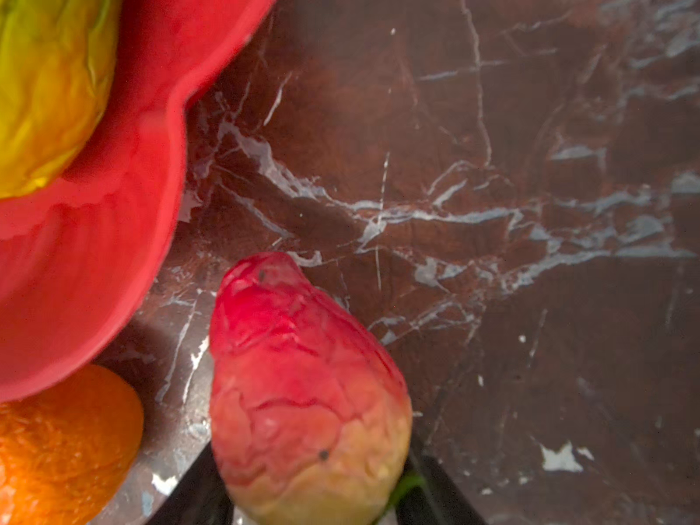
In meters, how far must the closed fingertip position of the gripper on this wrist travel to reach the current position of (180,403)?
0.05

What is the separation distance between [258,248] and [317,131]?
0.149 ft

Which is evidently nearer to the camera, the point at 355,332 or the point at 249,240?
the point at 355,332

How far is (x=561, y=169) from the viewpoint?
0.11 metres

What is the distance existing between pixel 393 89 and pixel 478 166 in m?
0.04

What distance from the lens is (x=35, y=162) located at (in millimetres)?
81

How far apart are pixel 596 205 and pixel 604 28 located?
0.05m

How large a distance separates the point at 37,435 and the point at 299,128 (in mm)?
119

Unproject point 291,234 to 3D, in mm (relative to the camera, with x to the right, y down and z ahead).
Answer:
(-22, -10, 106)

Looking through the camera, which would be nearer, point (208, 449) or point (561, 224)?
point (208, 449)

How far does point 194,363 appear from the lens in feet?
0.34

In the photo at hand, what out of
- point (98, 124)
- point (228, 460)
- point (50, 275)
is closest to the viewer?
point (228, 460)

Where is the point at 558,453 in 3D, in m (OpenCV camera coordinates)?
(0.066, 0.058, 0.106)

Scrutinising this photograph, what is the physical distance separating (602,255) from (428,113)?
7.1 cm

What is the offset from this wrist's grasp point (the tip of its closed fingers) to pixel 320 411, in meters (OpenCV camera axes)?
(0.008, -0.023, -0.033)

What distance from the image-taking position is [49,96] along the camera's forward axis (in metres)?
0.08

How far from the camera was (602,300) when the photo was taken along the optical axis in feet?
0.35

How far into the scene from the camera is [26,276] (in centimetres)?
8.6

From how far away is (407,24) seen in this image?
108 mm

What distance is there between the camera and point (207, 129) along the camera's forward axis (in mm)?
107

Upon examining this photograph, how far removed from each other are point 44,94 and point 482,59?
0.454 ft

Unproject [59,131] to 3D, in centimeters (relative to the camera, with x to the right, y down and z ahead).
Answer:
(-9.2, -3.9, 8.2)

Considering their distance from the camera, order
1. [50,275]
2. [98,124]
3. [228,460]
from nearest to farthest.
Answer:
[228,460] < [50,275] < [98,124]

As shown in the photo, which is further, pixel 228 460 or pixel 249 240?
pixel 249 240

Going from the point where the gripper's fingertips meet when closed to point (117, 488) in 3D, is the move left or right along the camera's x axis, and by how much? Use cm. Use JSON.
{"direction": "left", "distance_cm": 6.4}

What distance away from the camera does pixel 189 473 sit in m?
0.07

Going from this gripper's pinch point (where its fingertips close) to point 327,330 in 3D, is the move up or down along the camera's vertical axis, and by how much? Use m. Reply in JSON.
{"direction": "up", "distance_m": 0.036}
